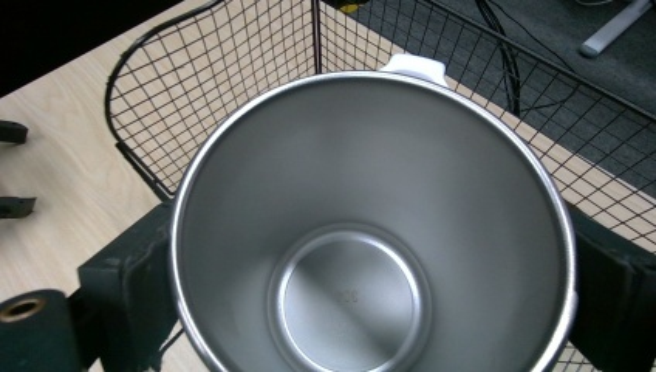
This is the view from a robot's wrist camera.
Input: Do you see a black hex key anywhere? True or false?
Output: False.
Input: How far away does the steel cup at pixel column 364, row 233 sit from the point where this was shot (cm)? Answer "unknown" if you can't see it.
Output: About 10.3 centimeters.
